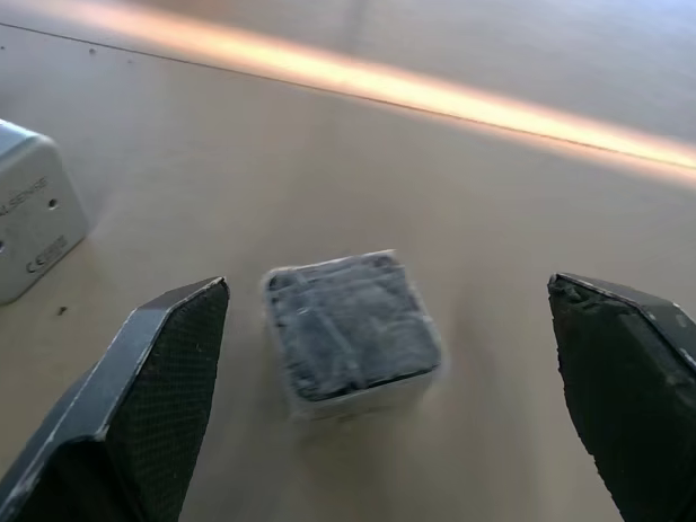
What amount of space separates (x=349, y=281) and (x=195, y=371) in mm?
47

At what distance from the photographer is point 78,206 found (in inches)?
4.99

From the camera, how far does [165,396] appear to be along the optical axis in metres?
0.068

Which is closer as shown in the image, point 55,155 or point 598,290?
point 598,290

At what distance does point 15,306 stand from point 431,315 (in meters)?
0.114

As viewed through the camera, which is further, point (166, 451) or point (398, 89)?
point (398, 89)

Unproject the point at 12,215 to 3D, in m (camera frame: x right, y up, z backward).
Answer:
(-0.085, 0.011, -0.111)

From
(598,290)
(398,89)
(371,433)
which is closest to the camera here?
(598,290)

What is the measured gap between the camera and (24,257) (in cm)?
11.7

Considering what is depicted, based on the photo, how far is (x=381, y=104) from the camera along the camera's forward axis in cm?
20.3

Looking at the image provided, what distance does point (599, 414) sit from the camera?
7.7 centimetres

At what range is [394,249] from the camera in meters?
0.138

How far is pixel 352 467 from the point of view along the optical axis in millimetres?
102

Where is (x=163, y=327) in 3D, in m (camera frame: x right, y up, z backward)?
(-0.029, -0.010, -0.069)

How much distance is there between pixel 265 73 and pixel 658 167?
18.6 cm

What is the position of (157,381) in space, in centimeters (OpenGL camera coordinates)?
(-2.8, -1.8, -6.6)

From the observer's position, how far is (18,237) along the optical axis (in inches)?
4.48

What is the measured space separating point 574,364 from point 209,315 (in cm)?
7.3

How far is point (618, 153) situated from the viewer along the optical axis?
20.7 cm

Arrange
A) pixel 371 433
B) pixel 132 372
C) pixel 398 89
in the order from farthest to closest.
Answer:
1. pixel 398 89
2. pixel 371 433
3. pixel 132 372

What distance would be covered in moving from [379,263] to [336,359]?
1.23 inches

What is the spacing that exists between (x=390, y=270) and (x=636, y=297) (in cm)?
5.8

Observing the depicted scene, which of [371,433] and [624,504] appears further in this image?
[371,433]
